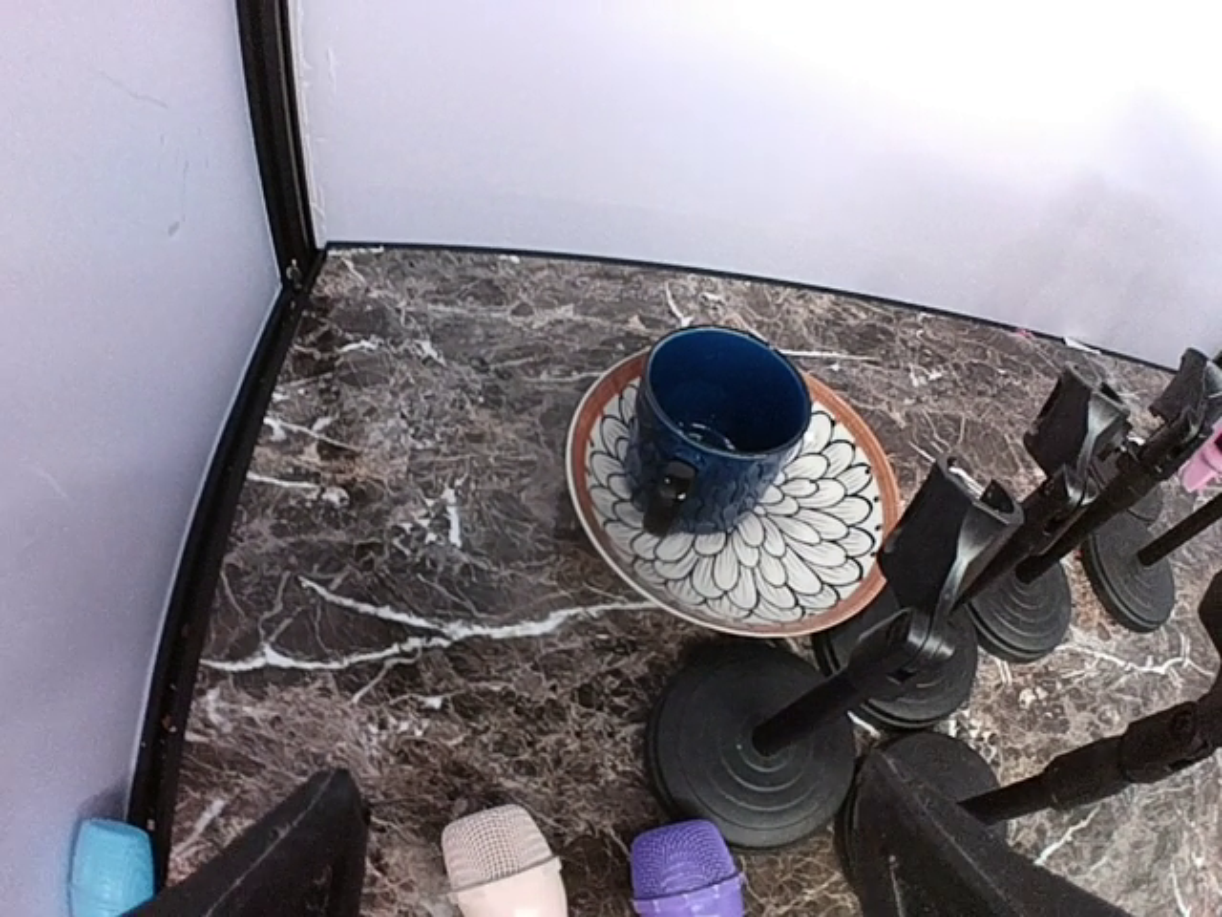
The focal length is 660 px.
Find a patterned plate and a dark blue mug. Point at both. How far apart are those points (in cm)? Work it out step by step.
Patterned plate: at (795, 572), depth ≈ 36.4 cm
Dark blue mug: at (722, 402), depth ≈ 37.6 cm
Offset across the image ≈ 10.7 cm
Depth offset = 37.6 - 36.4 = 1.2 cm
Straight-line distance = √(offset across the image² + depth offset²) = √(10.7² + 1.2²) = 10.8 cm
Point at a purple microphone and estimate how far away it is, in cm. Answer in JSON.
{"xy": [684, 874], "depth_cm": 23.0}
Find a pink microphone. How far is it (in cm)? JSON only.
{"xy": [503, 868], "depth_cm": 22.1}
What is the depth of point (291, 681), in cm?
29.4
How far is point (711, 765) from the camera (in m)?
0.282
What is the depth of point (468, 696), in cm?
30.6
